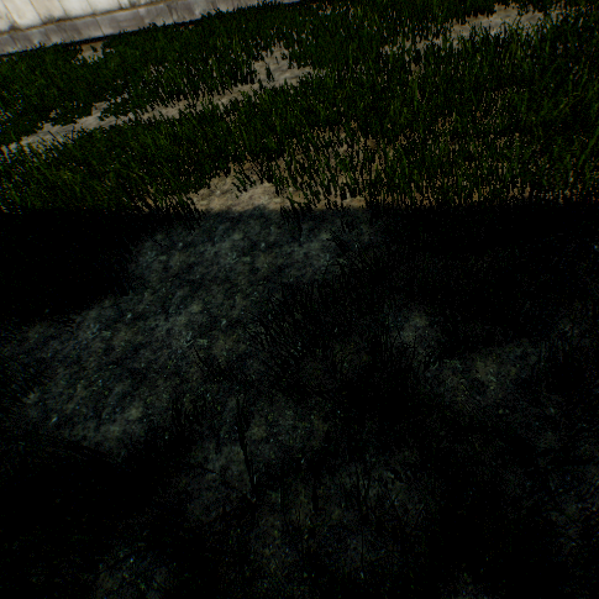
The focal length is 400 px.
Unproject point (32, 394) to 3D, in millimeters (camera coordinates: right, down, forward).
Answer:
(-2154, 752, 3526)

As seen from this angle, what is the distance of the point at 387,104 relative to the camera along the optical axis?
514cm

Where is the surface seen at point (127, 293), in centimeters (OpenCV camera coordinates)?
(-167, -8, 407)

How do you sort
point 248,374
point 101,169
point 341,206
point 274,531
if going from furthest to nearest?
point 101,169, point 341,206, point 248,374, point 274,531

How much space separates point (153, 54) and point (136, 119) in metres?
4.09

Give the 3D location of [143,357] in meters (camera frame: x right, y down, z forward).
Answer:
(-1.28, 0.46, 3.49)

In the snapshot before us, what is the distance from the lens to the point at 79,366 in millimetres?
3607

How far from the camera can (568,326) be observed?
8.68ft

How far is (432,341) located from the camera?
2.86 m

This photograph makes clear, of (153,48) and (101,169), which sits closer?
(101,169)

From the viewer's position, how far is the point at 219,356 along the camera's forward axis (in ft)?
10.8

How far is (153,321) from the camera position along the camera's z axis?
3747mm

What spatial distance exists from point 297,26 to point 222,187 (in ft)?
22.3

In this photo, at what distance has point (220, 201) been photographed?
16.0 feet

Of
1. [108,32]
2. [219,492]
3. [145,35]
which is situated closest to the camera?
[219,492]

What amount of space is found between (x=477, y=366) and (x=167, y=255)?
3.30 metres

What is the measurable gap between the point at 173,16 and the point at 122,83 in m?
6.18

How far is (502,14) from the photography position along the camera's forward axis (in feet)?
24.2

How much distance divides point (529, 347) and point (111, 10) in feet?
57.4

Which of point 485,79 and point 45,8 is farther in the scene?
point 45,8

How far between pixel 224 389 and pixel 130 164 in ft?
12.9

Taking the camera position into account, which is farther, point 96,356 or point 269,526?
point 96,356

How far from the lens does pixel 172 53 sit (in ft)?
30.4
